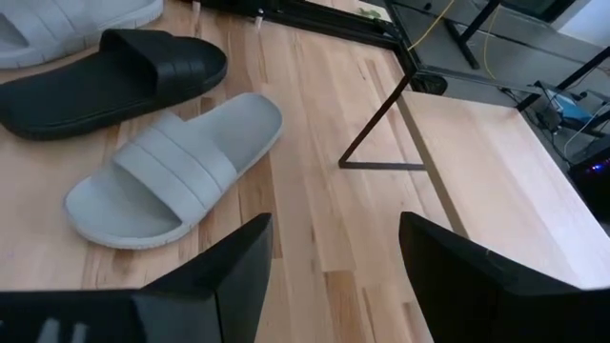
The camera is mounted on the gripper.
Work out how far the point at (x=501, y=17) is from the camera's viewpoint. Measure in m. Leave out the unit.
3.821
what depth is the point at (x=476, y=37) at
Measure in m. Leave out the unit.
3.273
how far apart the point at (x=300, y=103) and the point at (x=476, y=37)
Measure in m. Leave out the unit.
3.562
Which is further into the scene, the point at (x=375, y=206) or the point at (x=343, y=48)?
point at (x=343, y=48)
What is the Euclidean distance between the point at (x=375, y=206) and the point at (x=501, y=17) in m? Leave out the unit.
4.549
